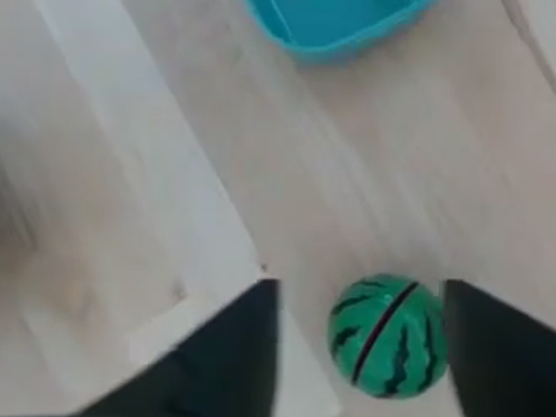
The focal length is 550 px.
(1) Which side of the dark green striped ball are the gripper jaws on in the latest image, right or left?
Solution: left
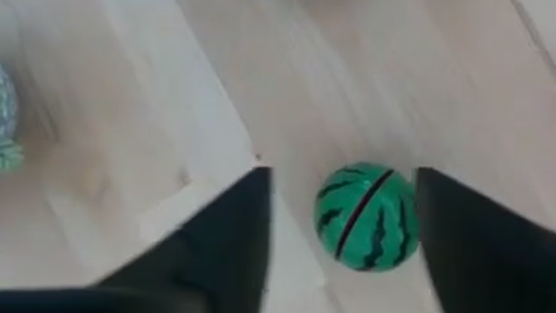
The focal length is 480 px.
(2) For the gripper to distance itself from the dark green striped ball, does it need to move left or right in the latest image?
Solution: left
